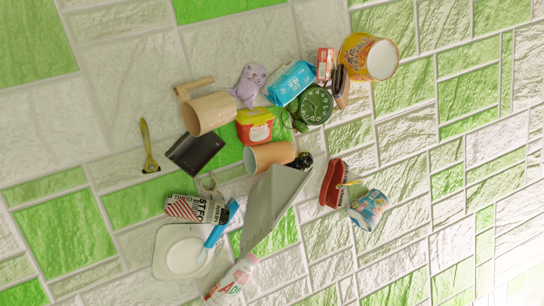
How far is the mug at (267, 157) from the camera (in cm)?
101.9
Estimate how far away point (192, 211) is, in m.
0.937
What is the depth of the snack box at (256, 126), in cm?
97.4
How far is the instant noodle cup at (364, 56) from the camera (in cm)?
104.0
